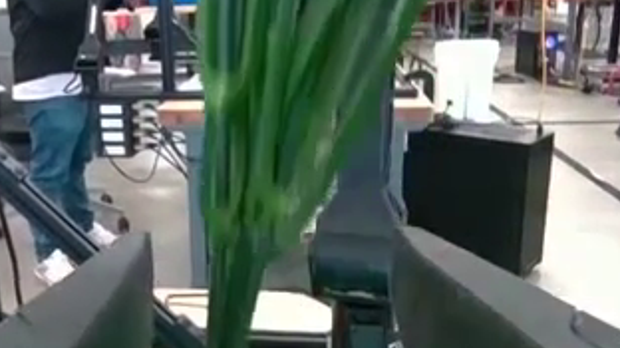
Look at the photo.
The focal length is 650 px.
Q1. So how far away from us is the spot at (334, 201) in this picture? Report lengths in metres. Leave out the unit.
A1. 0.541

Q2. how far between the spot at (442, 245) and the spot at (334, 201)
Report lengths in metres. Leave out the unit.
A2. 0.441

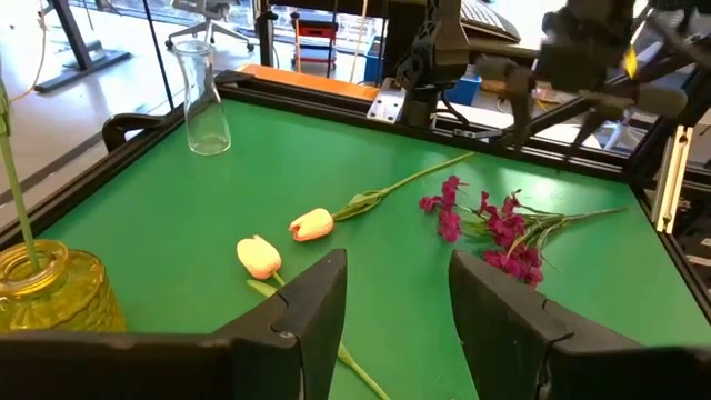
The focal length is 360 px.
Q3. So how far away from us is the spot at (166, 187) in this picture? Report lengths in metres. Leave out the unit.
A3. 0.454

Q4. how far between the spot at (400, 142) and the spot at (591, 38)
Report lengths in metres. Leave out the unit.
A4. 0.318

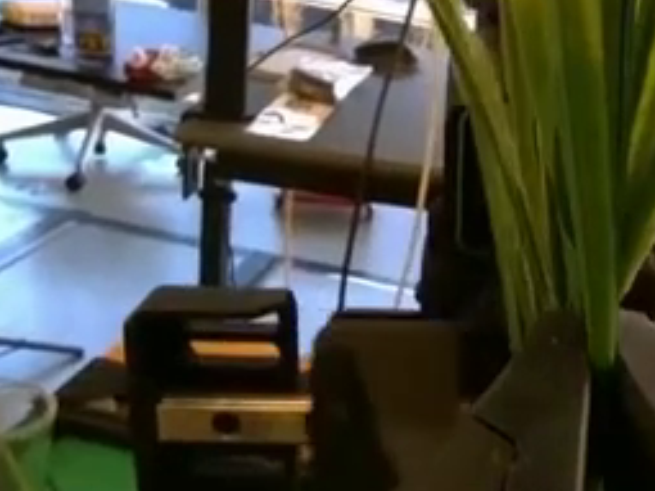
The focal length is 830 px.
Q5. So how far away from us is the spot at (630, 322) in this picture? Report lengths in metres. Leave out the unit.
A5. 0.094

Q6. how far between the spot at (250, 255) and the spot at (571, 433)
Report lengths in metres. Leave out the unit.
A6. 2.715

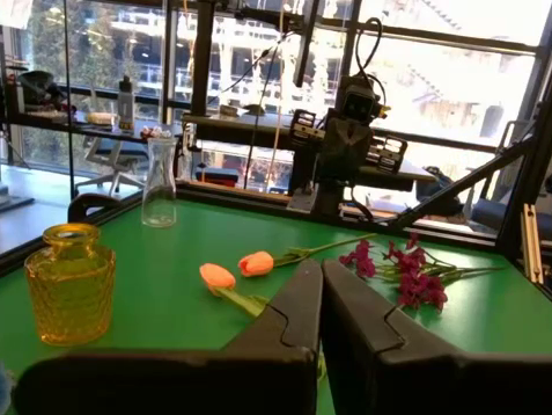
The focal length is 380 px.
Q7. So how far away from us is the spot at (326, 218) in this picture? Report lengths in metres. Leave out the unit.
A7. 0.768

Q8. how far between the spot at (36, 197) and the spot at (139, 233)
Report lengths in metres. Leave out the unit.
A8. 3.132

